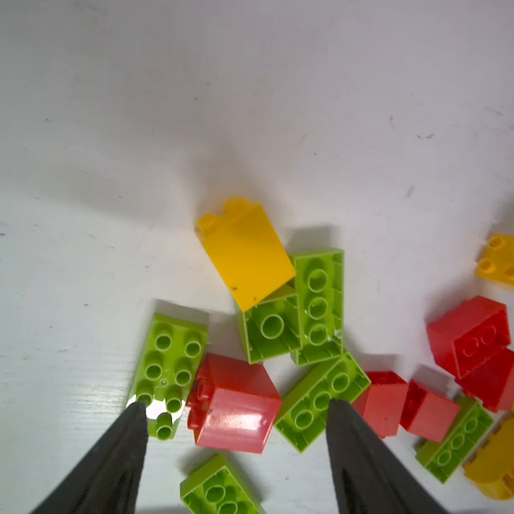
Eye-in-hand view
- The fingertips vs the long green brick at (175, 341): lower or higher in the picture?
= lower
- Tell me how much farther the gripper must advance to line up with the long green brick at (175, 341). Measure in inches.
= 2.3
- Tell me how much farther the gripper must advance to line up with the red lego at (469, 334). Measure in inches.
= 3.6
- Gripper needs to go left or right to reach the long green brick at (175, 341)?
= left
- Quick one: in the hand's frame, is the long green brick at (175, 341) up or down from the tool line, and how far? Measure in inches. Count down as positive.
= 0.9
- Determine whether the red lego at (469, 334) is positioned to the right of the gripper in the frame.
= yes
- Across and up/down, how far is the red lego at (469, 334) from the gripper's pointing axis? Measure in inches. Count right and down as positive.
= 6.3, 1.9
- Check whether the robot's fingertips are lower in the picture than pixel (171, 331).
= yes
